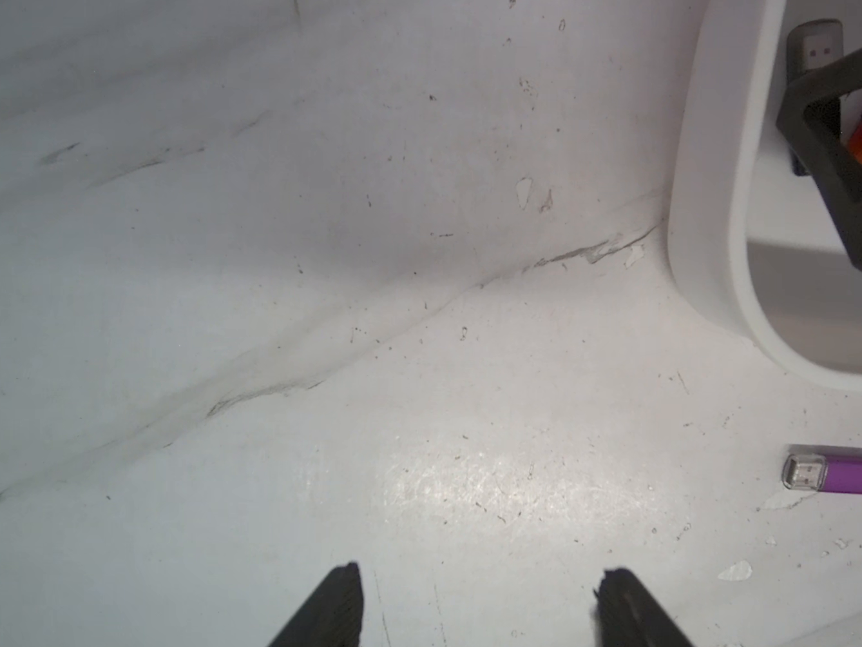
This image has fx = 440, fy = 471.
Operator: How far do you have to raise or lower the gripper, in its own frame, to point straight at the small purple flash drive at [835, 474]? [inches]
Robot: Move 2.4 inches down.
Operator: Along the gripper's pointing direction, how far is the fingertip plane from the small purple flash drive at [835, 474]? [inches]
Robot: The small purple flash drive at [835, 474]: 4.0 inches.
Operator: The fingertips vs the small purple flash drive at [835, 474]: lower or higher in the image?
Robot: In the image, the fingertips appear lower than the small purple flash drive at [835, 474].
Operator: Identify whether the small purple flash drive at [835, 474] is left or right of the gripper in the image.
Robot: Going by the photo, right.
